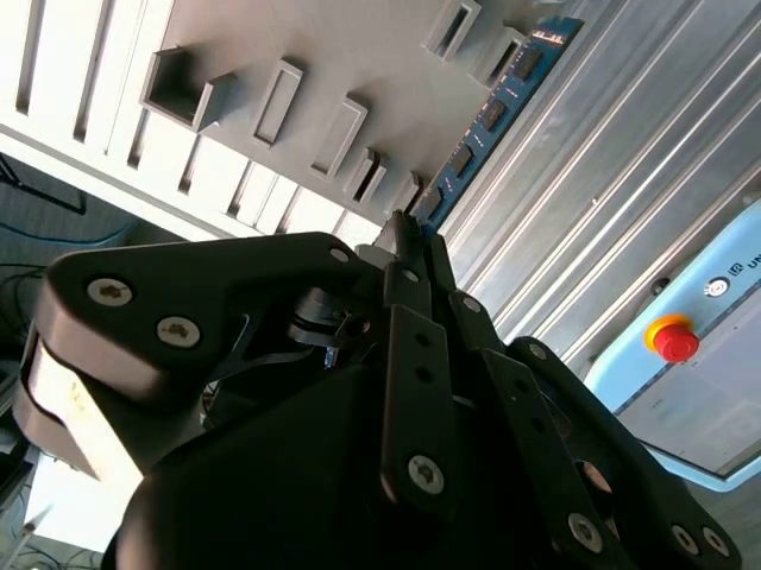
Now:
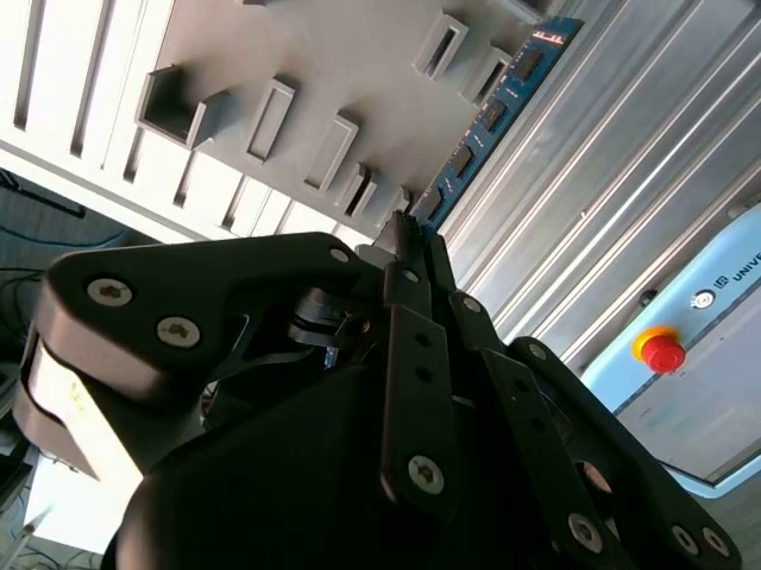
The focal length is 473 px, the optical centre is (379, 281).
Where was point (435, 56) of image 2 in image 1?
[447, 36]
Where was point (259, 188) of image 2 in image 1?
[266, 173]
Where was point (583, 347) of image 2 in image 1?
[591, 339]
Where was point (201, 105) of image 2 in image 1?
[208, 85]
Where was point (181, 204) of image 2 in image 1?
[186, 191]
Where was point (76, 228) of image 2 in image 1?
[77, 225]
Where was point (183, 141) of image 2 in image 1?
[189, 123]
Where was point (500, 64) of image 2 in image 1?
[512, 45]
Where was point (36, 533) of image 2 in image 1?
[36, 532]
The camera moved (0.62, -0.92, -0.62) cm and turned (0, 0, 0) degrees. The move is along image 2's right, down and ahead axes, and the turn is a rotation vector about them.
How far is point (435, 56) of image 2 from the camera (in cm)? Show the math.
Same point in image 1: (447, 36)
Lens distortion: small
With the camera's turn undone = (447, 36) rotated by (0, 0, 0) degrees = (447, 36)
Shift in y = 36 − 56 = -20 px
Pixels from centre = 36 − 281 = -245 px
Depth = (focal length × move down − pixels from centre × move ahead) / shift = (473 × (-0.92) − (-245) × (-0.62)) / (-20) = (-435.16 − 151.9) / (-20) = -587.06 / (-20) = 29.4 cm
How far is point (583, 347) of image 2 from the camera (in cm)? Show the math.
Same point in image 1: (591, 339)
Lens distortion: small
With the camera's turn undone = (591, 339) rotated by (0, 0, 0) degrees = (591, 339)
Shift in x = 591 − 583 = 8 px, too small to triangulate
Estimated depth ≈ 42.2 cm
